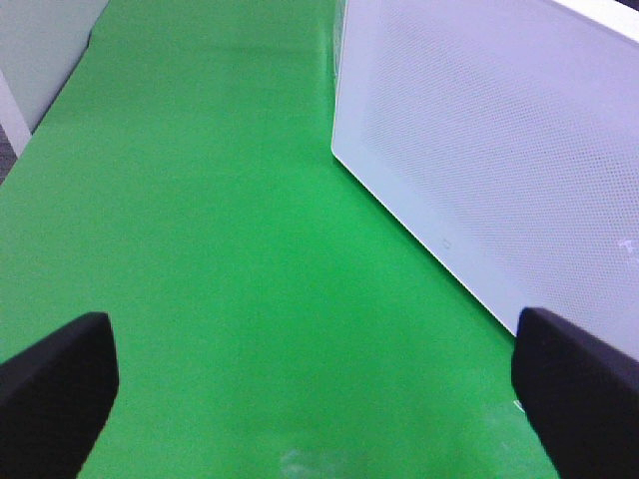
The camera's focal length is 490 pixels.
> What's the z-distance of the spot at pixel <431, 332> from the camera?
396 millimeters or so.
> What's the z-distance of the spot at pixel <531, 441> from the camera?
342 millimeters or so.
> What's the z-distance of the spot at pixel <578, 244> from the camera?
314 millimeters or so.
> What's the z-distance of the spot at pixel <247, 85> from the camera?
630 millimeters or so.
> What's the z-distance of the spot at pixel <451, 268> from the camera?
430 millimeters or so.
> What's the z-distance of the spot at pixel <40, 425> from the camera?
90 millimeters or so.
